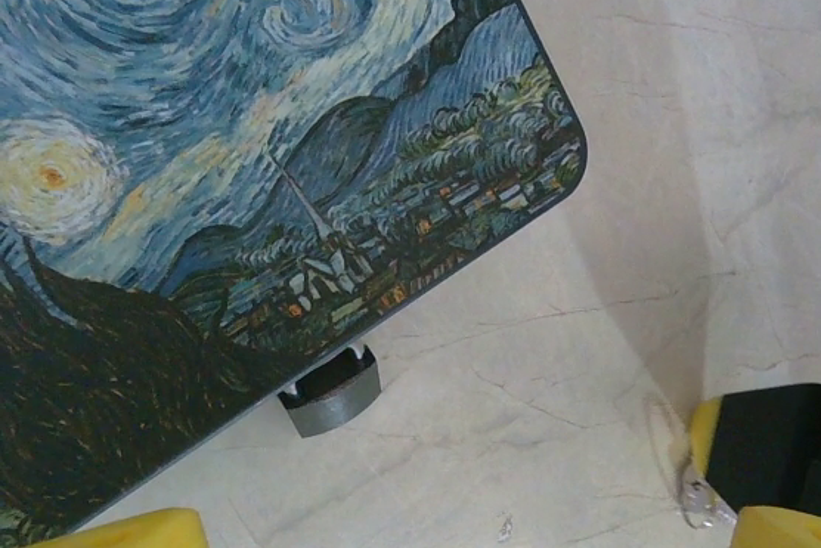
If a finger tracing straight across the picture must touch the key at <697, 495> before the padlock, does it start from the left or right?
Right
Which side of the photo, bottom or top, should a crop start from so that the key at <697, 495> disappears before the padlock?
Bottom
Treating the picture as a map oriented with north at the top, which is further south: the padlock or the key at <697, 495>?
The key
Does moving the key at <697, 495> leftward, as the camera sees it, eat into the gap between it and the padlock?
Yes
If a sensor reports each object's distance from the lens in meters, which reading would be lower, the key at <697, 495> or the padlock?
The padlock
Towing the padlock and the key at <697, 495> away from the lens together, is the padlock the trailing one?
Yes
